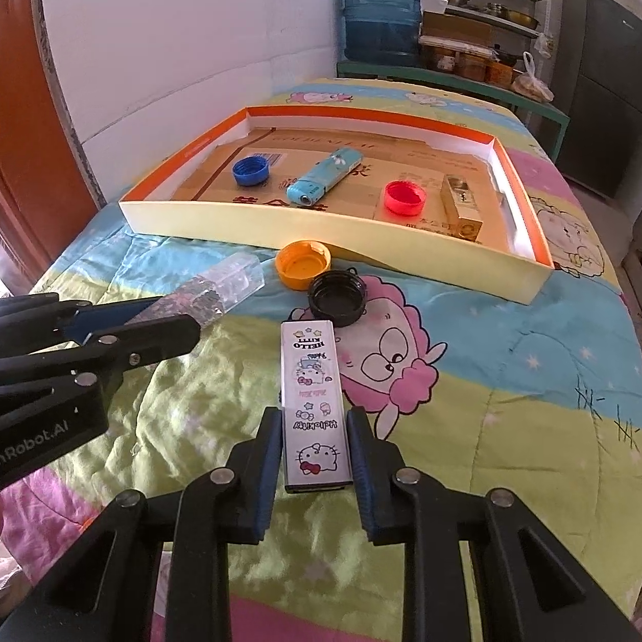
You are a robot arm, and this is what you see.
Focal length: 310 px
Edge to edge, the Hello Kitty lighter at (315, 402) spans 1.0in.
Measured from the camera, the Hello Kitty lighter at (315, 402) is 4.9in away.
